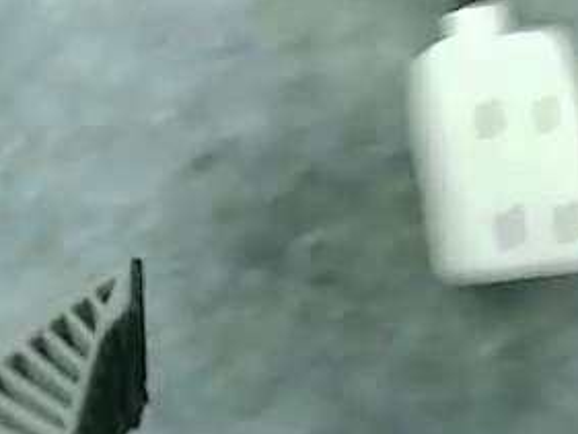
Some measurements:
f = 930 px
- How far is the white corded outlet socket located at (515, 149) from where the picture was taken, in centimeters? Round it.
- 18 cm
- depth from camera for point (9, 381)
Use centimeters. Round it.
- 10 cm
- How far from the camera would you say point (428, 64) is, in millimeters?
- 183 mm
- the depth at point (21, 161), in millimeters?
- 189 mm
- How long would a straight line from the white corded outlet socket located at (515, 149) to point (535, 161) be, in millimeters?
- 4 mm
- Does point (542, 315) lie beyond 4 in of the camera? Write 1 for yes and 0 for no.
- 1
